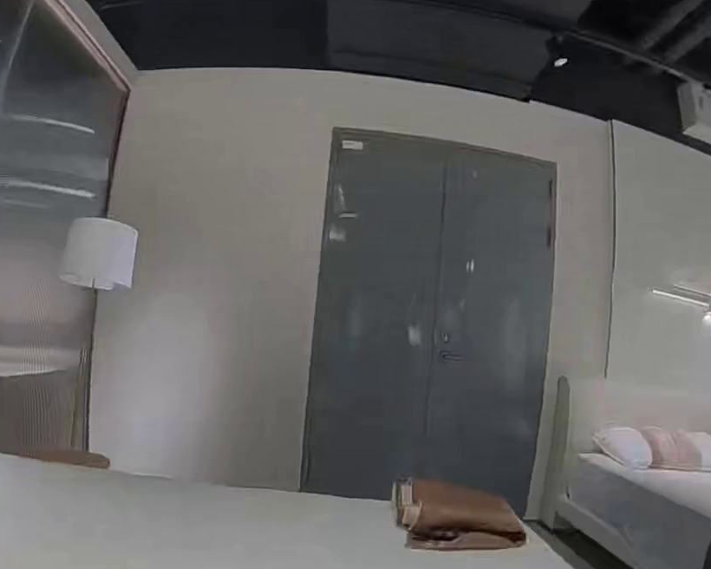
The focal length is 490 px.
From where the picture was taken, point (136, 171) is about 3.00 m away.
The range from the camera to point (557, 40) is 2.33 m.
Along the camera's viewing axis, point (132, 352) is 2.79 m out.
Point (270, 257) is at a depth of 2.95 m.
